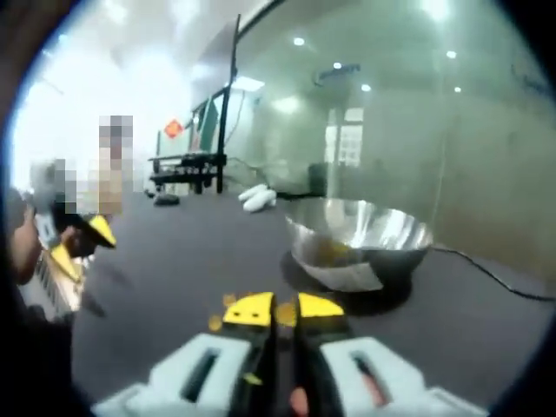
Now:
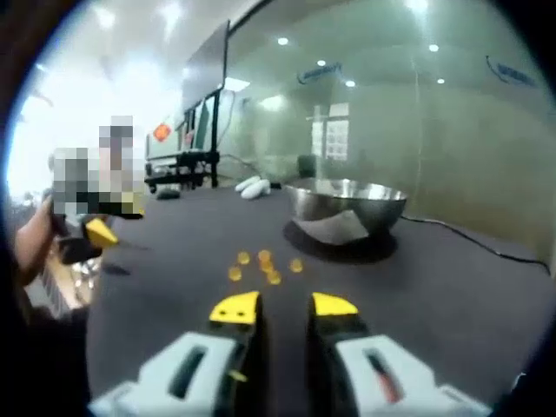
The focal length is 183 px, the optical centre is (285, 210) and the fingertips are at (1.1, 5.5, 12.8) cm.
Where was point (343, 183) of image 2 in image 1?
[358, 207]
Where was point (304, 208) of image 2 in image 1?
[304, 249]
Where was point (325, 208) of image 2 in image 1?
[329, 251]
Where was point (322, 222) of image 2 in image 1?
[325, 269]
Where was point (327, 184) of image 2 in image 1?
[340, 207]
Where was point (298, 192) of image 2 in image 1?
[297, 229]
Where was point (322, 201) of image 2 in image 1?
[325, 246]
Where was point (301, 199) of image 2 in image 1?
[301, 238]
